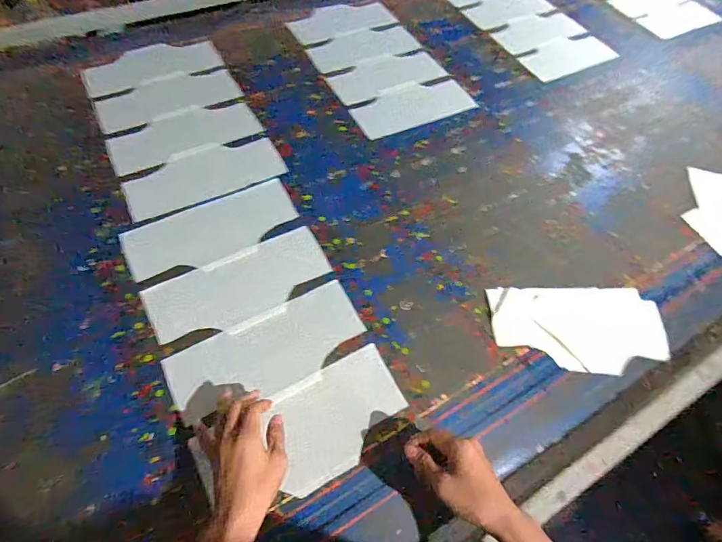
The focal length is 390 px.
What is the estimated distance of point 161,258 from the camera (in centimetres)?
64.4

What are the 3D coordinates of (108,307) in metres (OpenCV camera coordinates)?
(-0.389, 0.057, 0.599)

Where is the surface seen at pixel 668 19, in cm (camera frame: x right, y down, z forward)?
(93.7, -76.7, 118.4)

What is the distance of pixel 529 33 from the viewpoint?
1.05 m

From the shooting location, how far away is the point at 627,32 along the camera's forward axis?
1.12 m

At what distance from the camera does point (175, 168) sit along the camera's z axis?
2.331 ft

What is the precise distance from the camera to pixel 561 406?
0.58 meters

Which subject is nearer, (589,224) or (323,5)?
(589,224)

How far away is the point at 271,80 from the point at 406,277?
0.57 meters

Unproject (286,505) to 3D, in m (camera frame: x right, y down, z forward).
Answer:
(-0.094, 0.293, 0.486)

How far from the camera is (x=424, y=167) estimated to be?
79.7cm

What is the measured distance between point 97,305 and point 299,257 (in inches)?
12.35

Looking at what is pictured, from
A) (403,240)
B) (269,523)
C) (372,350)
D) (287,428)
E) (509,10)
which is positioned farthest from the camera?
(509,10)

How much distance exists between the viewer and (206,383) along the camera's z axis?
54.8cm

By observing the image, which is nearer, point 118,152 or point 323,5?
point 118,152

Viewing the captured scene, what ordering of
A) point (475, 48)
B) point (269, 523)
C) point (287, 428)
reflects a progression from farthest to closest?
point (475, 48) > point (287, 428) > point (269, 523)

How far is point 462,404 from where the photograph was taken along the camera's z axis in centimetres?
56.6

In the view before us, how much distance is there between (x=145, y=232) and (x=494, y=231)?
1.992ft

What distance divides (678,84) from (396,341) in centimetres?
99.7

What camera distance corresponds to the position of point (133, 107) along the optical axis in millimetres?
796

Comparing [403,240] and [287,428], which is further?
[403,240]

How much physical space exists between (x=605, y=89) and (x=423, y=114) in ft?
1.60

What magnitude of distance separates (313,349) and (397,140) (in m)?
0.48
